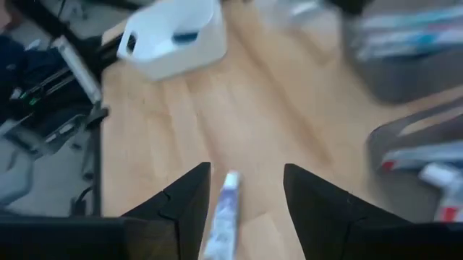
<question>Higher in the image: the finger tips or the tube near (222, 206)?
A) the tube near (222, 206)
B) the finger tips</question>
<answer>B</answer>
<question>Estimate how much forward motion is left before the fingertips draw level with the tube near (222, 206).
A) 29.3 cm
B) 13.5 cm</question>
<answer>B</answer>
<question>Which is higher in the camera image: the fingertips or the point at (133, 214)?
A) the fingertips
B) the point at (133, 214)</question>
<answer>A</answer>
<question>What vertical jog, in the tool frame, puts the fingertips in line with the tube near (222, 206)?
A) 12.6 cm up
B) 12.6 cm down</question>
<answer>B</answer>
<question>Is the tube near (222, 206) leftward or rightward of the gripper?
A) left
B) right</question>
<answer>A</answer>
